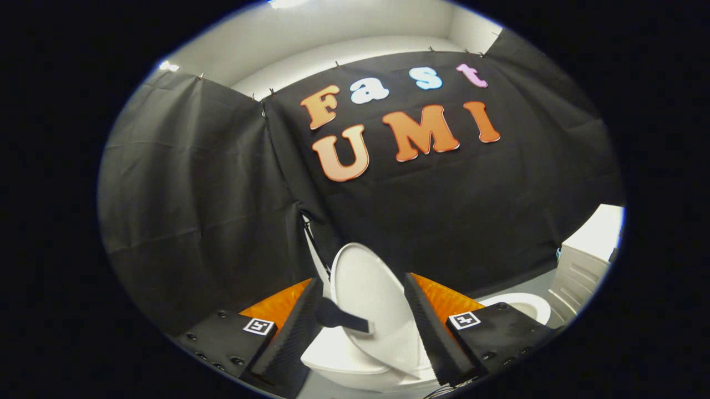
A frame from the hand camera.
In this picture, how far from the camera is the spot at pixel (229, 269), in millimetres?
approximately 553 mm
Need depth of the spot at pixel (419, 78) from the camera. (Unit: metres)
approximately 0.806 m
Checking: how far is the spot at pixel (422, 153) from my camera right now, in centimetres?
approximately 85.9 cm
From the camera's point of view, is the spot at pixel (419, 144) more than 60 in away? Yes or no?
no
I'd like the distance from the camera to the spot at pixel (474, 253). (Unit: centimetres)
approximately 85.1 cm
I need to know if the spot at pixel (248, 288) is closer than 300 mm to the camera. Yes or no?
no
